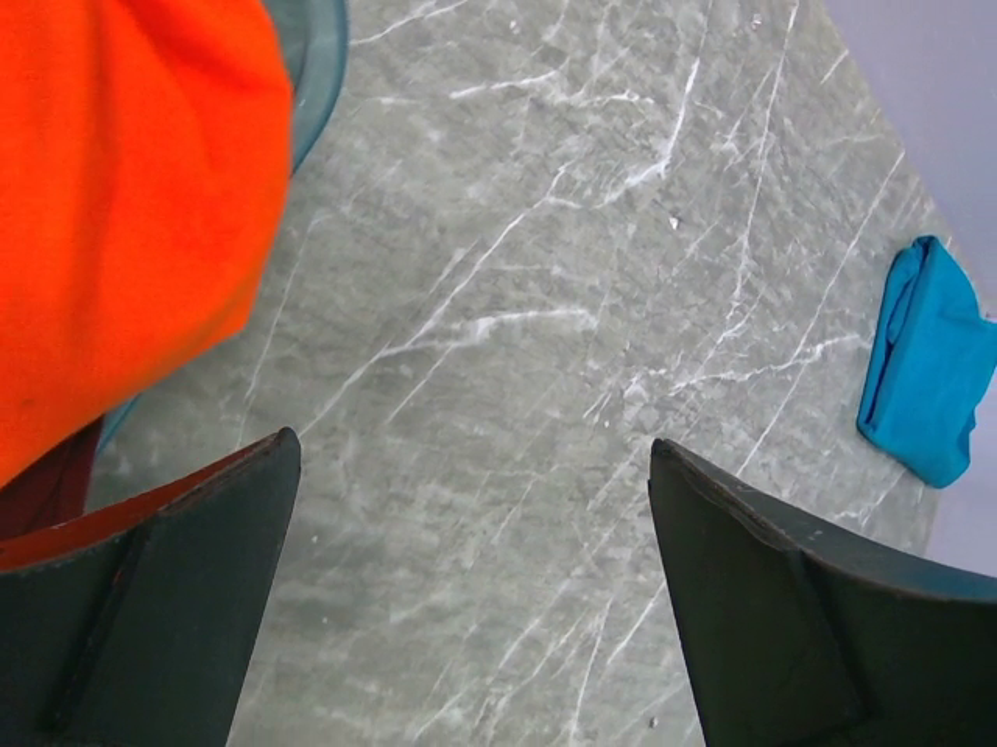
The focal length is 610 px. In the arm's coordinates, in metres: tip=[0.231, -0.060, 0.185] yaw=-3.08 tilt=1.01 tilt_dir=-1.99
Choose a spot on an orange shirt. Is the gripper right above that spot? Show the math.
Orange shirt: at (147, 108)
Where the gripper would land: (267, 402)
Gap right in the image ≈ -0.063 m
Gap up in the image ≈ 0.089 m
Image right, in the arm's axes = (cos(yaw), sin(yaw)) = (cos(-3.08), sin(-3.08)) = (-0.998, -0.062)
Image up, in the arm's axes = (-sin(yaw), cos(yaw)) = (0.062, -0.998)
Move = gap right × image right + gap up × image up = -0.063 × (-0.998, -0.062) + 0.089 × (0.062, -0.998) = (0.068, -0.085) m
Target = tip + move = (0.231, -0.060) + (0.068, -0.085) = (0.299, -0.145) m
Length of the move = √(0.068² + (-0.085)²) = 0.109 m
Lined up (within 0.02 m)? 0.109 ≥ 0.02, so no
